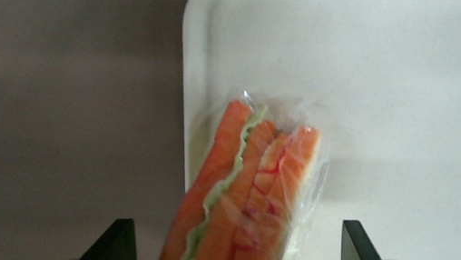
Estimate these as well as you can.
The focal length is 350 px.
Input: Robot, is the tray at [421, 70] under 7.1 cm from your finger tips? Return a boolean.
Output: false
